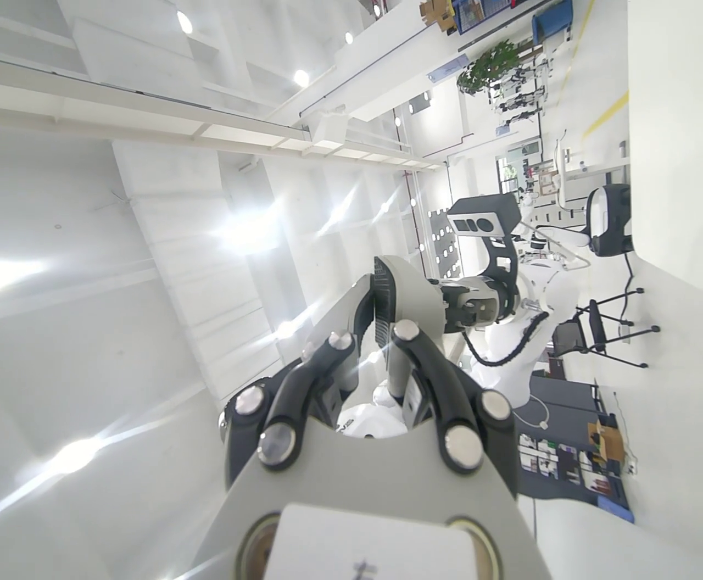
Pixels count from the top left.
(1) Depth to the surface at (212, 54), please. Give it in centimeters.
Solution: 328.9 cm
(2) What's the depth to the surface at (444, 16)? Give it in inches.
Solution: 101.1 in
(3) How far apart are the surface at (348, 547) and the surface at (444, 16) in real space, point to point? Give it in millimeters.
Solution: 3784 mm
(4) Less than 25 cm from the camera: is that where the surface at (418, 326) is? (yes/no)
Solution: Yes
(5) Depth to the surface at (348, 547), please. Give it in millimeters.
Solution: 48 mm
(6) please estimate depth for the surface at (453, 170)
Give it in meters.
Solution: 6.865 m
